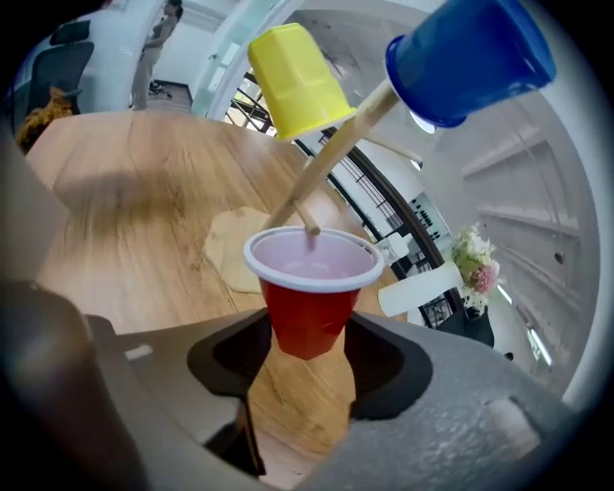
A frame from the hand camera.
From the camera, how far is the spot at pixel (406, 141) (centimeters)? It's roughly 427.1 centimeters from the lens.
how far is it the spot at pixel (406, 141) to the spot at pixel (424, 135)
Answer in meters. Looks like 0.733 meters.
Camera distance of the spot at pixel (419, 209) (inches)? Close to 218.4 inches.
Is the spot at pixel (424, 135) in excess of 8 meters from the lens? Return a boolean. false
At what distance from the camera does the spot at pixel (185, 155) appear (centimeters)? I'd say 22.6 centimeters.
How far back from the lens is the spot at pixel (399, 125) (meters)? Looks like 4.134 meters.
